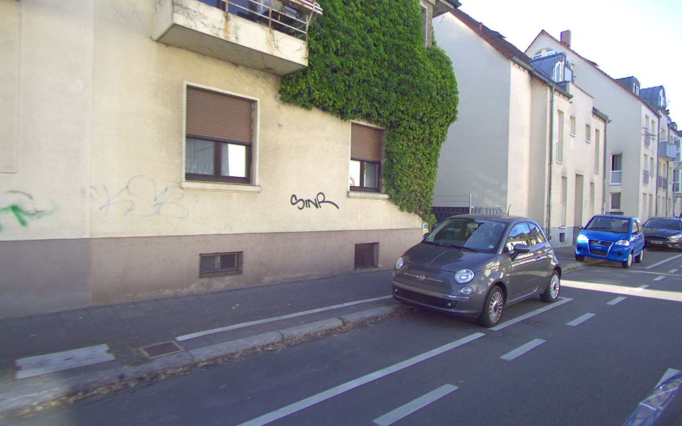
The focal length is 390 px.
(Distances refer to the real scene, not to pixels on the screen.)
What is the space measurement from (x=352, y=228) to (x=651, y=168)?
29571mm

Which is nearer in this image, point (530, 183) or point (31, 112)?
point (31, 112)

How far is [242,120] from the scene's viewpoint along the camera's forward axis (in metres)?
7.10

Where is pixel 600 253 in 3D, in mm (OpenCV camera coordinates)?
(7867, 1187, 11839)

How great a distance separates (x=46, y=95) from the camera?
5.09m

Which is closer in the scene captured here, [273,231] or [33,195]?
[33,195]

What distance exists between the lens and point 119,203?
18.7ft

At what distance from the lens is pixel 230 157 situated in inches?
284

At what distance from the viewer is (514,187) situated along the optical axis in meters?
15.2

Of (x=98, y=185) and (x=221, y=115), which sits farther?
(x=221, y=115)

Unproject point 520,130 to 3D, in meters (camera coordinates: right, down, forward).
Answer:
(7.03, -3.13, 15.28)

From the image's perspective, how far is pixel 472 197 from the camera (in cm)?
1604

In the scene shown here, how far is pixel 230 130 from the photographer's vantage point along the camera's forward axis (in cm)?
695

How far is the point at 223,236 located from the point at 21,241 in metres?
2.72

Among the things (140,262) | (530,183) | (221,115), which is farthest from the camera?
(530,183)

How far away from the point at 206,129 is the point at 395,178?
466cm

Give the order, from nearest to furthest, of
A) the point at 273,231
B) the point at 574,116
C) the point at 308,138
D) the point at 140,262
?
the point at 140,262 < the point at 273,231 < the point at 308,138 < the point at 574,116

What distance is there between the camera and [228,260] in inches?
275

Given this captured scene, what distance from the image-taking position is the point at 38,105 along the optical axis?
16.5 feet

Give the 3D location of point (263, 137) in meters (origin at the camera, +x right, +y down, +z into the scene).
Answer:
(-1.45, -1.36, 7.26)

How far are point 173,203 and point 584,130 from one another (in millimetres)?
19119

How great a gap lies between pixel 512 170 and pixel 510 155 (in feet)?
1.93

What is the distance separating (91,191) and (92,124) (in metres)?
0.90
